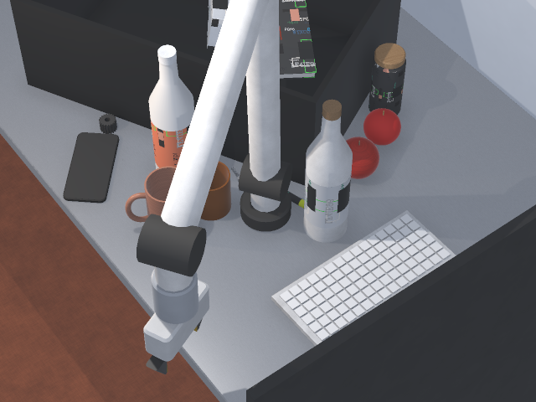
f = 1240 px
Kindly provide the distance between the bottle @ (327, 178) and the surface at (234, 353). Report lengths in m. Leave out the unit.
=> 0.32
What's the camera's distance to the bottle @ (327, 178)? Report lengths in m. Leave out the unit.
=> 2.02
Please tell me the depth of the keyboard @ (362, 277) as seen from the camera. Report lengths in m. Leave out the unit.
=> 2.08
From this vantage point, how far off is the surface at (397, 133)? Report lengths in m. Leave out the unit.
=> 2.26
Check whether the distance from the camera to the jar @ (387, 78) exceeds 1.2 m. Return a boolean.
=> True
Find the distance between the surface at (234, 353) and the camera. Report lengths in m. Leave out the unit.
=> 2.01
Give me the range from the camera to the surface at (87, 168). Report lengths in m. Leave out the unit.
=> 2.24
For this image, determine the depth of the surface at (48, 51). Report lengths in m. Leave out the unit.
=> 2.28
